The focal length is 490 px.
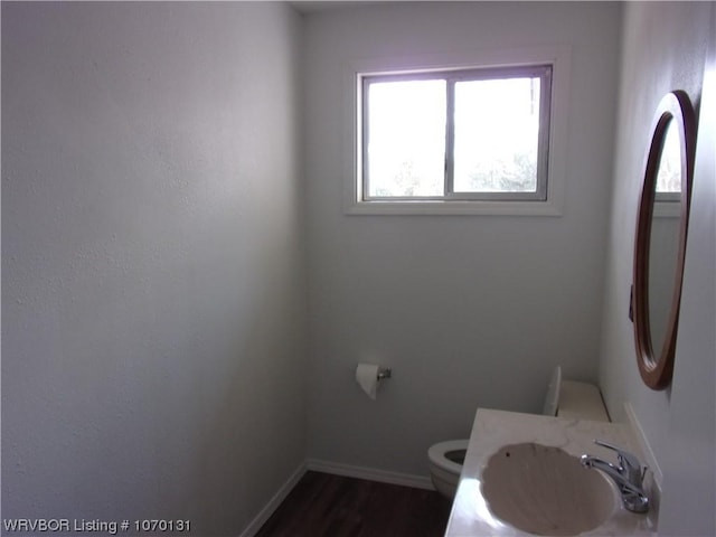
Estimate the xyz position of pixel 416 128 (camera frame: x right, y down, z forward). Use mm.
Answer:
(314, -751, 2621)

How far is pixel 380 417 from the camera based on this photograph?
8.95 feet

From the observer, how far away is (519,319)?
2.45 meters

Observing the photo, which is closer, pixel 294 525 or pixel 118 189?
pixel 118 189

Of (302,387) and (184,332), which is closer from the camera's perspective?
(184,332)

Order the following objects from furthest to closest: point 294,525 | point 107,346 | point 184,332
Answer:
1. point 294,525
2. point 184,332
3. point 107,346

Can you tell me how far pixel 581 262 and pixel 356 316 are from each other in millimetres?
1164

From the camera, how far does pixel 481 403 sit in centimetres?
255

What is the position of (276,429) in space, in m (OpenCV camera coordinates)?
(-0.41, 0.81, 2.47)

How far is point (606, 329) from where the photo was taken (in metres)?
2.15

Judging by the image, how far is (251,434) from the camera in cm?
222

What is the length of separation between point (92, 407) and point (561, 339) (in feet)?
6.61

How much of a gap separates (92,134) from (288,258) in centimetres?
130

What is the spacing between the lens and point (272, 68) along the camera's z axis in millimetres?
2293

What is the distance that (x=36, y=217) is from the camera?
1179 mm

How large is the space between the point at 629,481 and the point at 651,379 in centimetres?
25

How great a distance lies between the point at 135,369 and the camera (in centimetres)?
152

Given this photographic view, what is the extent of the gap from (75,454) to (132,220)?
67 cm

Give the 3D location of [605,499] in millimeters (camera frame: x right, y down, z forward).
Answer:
(633, 590, 1252)

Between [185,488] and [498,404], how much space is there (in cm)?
154

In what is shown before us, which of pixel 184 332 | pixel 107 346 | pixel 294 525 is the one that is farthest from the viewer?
pixel 294 525

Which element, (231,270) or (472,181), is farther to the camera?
(472,181)

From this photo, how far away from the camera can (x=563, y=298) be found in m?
2.37
